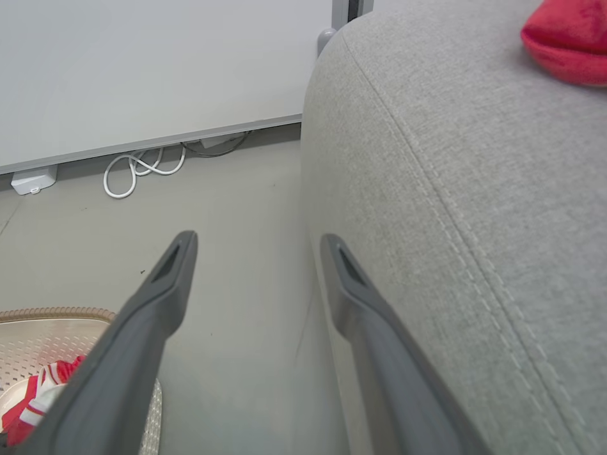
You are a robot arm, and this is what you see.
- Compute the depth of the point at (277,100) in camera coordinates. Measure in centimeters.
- 64.1 centimeters
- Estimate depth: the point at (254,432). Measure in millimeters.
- 369 millimeters
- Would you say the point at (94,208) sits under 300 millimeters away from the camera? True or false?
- false
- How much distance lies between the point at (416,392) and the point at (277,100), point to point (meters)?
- 0.656 meters
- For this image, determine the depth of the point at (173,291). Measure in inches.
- 3.1 inches
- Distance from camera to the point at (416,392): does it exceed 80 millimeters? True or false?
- false
